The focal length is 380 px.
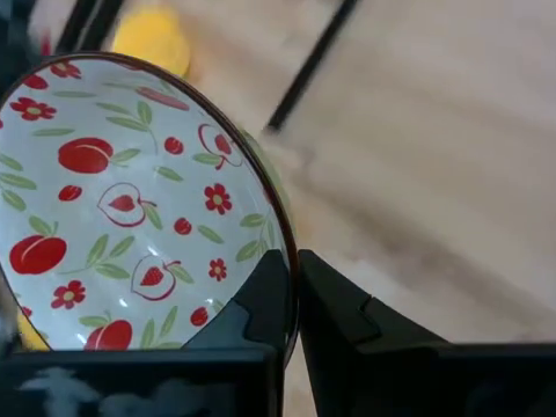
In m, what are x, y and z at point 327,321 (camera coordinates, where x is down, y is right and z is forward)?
(0.022, 0.009, 0.073)

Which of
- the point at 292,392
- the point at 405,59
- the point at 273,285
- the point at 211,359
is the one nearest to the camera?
the point at 211,359

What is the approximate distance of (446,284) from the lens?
420 mm

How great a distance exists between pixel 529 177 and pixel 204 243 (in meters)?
0.243

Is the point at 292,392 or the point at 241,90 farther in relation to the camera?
the point at 241,90

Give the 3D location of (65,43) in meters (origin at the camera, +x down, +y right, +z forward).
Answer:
(-0.279, -0.359, 0.619)

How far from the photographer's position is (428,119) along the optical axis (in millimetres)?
294

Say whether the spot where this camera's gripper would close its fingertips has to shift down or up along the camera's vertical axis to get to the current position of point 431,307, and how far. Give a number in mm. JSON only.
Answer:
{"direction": "down", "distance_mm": 91}

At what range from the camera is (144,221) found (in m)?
0.146

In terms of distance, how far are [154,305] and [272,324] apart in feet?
0.313

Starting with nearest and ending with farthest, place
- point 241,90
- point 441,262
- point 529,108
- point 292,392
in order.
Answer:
point 529,108
point 441,262
point 292,392
point 241,90

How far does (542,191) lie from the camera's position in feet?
0.873

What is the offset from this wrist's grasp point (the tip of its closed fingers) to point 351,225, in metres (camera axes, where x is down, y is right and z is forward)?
(0.001, 0.082, 0.348)

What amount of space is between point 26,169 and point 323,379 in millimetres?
131

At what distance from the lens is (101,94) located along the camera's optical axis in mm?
124

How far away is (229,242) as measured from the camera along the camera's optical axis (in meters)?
0.134

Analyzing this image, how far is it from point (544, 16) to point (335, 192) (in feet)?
0.840

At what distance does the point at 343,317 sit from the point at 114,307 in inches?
4.37

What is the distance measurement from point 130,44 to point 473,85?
46.1 centimetres

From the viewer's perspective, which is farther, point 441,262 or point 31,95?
point 441,262

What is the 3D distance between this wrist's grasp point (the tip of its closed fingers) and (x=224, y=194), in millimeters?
39

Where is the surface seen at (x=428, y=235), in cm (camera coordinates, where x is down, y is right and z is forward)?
(2.1, 11.3, 29.0)

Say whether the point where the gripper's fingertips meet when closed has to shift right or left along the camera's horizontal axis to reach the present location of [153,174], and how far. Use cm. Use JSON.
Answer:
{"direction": "left", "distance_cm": 5.2}

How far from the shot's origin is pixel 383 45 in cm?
30.7

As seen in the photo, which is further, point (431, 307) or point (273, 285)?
point (431, 307)

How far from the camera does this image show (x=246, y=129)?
1.683 feet

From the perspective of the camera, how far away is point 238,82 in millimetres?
520
